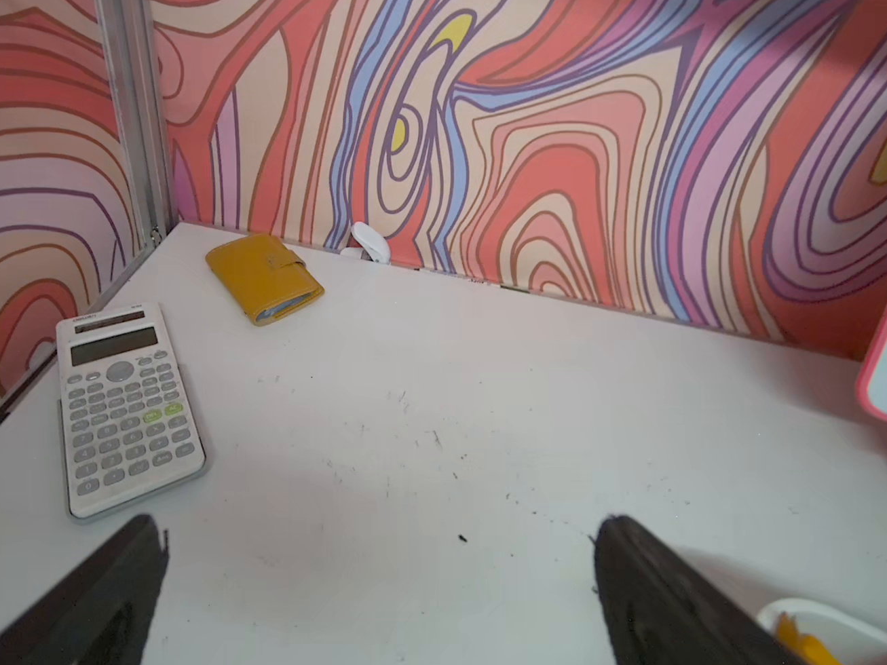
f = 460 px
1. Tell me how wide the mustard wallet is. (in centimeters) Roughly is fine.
8
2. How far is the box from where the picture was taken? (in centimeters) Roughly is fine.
30
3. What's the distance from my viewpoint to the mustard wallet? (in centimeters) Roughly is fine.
46
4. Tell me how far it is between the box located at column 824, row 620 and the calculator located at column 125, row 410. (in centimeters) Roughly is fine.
49
